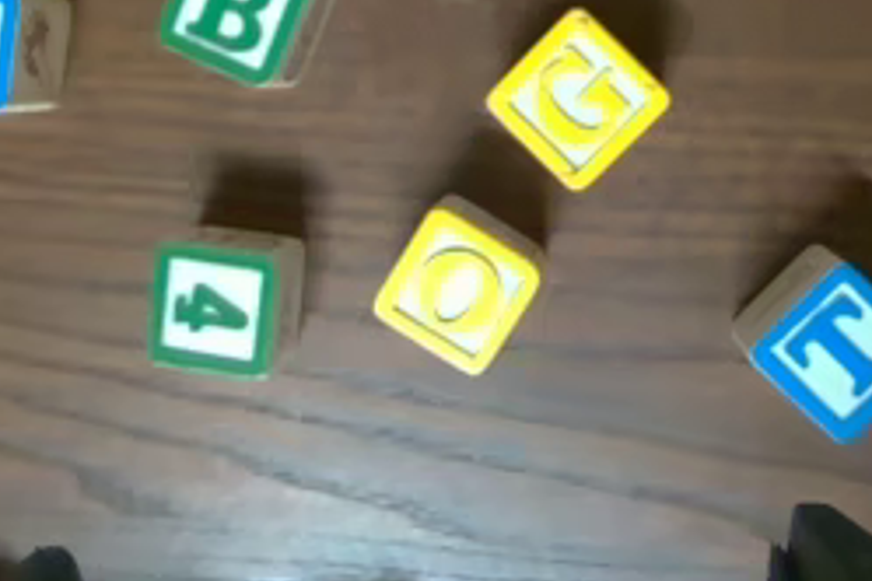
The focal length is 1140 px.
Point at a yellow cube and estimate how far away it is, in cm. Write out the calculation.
Position in the image: (457, 299)
Endpoints: (424, 347), (499, 225)
Apparent size = √((499 − 424)² + (347 − 225)²) = 143 px
Actual size ≈ 3.3 cm
Distance = focal length × actual size ÷ apparent size = 1140 × 3.3 ÷ 143 = 26.3 cm
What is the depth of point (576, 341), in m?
0.29
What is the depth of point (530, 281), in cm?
25.9
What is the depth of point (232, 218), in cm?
29.8
